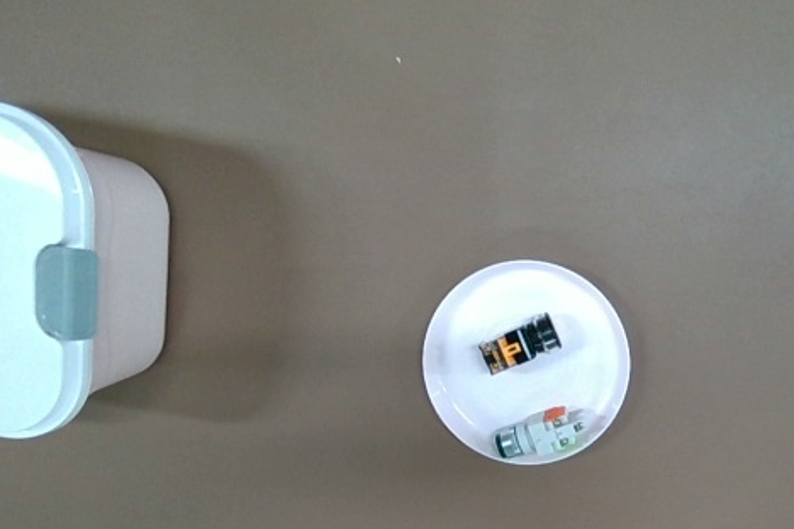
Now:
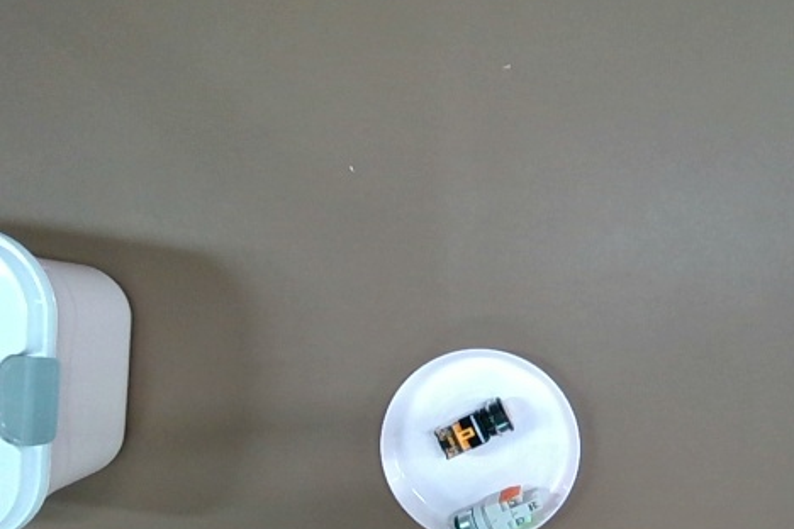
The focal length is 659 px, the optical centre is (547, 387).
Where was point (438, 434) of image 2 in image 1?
[483, 349]
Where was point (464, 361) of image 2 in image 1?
[512, 273]
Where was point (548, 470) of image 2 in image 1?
[595, 391]
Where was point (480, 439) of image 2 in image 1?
[527, 356]
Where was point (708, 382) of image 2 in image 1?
[770, 306]
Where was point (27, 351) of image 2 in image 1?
[65, 242]
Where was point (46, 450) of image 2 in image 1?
[87, 346]
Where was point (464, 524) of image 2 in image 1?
[506, 443]
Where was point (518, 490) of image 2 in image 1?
[563, 411]
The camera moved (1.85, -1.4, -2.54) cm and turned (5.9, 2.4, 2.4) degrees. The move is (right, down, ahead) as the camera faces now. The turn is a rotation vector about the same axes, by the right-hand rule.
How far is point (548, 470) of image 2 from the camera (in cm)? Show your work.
Match in image 1: (595, 391)
Lens distortion: small
With the camera's turn undone = (595, 391) rotated by (-5.9, -2.4, -2.4) degrees = (569, 458)
Parallax in x = 569 − 548 = 21 px
Pixels from centre = 569 − 547 = 22 px
Depth = (focal length × move right − pixels from centre × move ahead) / parallax = (659 × 1.85 − 22 × (-2.54)) / 21 = (1219.15 − (-55.88)) / 21 = 1275.03 / 21 = 60.7 cm
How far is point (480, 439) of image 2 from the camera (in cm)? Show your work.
Match in image 1: (527, 356)
Lens distortion: small
With the camera's turn undone = (527, 356) rotated by (-5.9, -2.4, -2.4) degrees = (499, 425)
Parallax in x = 499 − 480 = 19 px
Pixels from centre = 499 − 547 = -48 px
Depth = (focal length × move right − pixels from centre × move ahead) / parallax = (659 × 1.85 − (-48) × (-2.54)) / 19 = (1219.15 − 121.92) / 19 = 1097.23 / 19 = 57.7 cm
